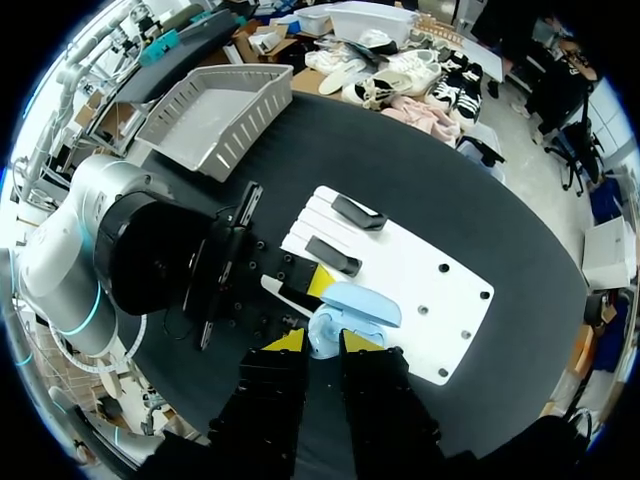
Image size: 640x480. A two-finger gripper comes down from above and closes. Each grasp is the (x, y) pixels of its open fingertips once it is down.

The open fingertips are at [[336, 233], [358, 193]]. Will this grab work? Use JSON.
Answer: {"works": true}

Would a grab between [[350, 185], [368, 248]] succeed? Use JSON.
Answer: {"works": false, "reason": "slips"}

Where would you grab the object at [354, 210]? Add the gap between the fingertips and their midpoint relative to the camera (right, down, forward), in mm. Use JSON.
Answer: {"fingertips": [[349, 232], [365, 204]], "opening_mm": 43, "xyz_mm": [42, -42, 262]}

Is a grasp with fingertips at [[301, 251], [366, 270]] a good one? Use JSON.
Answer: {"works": true}

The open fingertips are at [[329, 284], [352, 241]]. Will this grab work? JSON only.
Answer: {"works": true}

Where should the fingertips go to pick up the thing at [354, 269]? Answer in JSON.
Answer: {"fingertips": [[325, 273], [342, 243]]}

